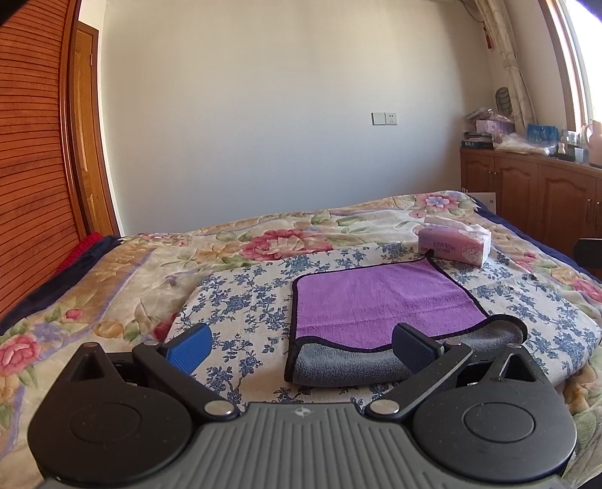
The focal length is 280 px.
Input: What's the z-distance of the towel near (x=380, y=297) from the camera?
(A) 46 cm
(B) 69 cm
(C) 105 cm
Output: A
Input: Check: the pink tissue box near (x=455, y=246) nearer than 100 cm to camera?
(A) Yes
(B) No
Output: A
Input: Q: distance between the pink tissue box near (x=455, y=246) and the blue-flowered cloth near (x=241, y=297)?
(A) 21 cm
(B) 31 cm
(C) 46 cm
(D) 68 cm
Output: C
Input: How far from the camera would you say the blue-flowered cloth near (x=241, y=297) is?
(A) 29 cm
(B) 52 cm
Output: B
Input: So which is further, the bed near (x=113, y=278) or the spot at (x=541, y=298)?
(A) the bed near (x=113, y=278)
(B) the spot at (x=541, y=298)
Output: A
